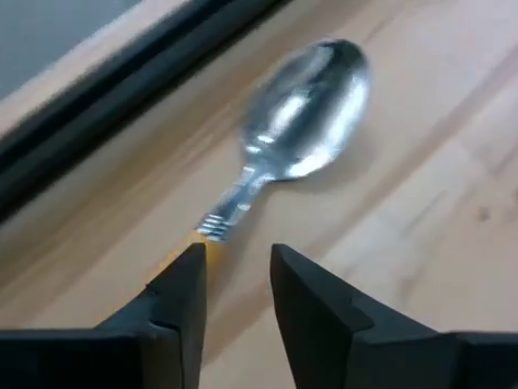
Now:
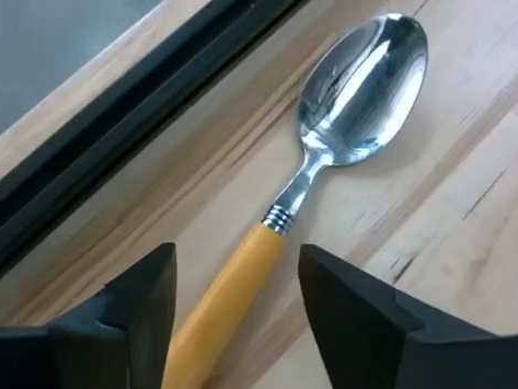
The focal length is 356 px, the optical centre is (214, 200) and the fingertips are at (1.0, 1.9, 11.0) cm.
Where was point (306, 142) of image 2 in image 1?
[250, 155]
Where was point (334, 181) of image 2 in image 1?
[277, 194]
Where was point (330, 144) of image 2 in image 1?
[274, 158]
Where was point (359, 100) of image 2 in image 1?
[304, 118]
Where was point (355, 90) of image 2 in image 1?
[300, 108]
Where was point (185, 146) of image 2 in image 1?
[137, 150]
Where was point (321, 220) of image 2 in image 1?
[261, 232]
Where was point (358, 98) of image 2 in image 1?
[303, 116]
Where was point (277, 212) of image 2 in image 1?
[214, 221]
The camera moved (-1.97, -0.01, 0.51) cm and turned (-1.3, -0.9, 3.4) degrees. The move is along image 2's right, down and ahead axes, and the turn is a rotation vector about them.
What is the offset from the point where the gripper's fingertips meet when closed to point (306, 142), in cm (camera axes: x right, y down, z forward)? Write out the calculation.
In image 1: (250, 155)
Lens distortion: small
Without the rotation = (250, 155) rotated by (1.3, 0.9, -3.4) degrees = (253, 144)
Shift in x = 253 - 306 = -53 px
Pixels from centre = 253 - 214 = 39 px
Depth = (focal length * move right - pixels from centre * move ahead) / shift = (356 * (-1.97) - 39 * 0.51) / (-53) = (-701.32 - 19.89) / (-53) = -721.21 / (-53) = 13.6 cm
Right of the camera = (x - centre x) * depth / focal length = (306 - 214) * 13.6 / 356 = 3.5 cm
Down from the camera = (y - centre y) * depth / focal length = (142 - 200) * 13.6 / 356 = -2.2 cm
From the fingertips = (right, down, depth) - fingertips = (3.5, -2.2, 13.6) - (1.0, 1.9, 11.0) = (2.5, -4.1, 2.6) cm
If I closed now, would that point be between the fingertips? no
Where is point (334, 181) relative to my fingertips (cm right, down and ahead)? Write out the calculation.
In image 1: (277, 194)
Lens distortion: small
Without the rotation = (277, 194) rotated by (1.3, 0.9, -3.4) degrees = (282, 182)
Shift in x = 282 - 334 = -52 px
Pixels from centre = 282 - 214 = 68 px
Depth = (focal length * move right - pixels from centre * move ahead) / shift = (356 * (-1.97) - 68 * 0.51) / (-52) = (-701.32 - 34.68) / (-52) = -736 / (-52) = 14.2 cm
Right of the camera = (x - centre x) * depth / focal length = (334 - 214) * 14.2 / 356 = 4.8 cm
Down from the camera = (y - centre y) * depth / focal length = (181 - 200) * 14.2 / 356 = -0.8 cm
From the fingertips = (right, down, depth) - fingertips = (4.8, -0.8, 14.2) - (1.0, 1.9, 11.0) = (3.8, -2.7, 3.2) cm
If I closed now, would that point be between the fingertips? no
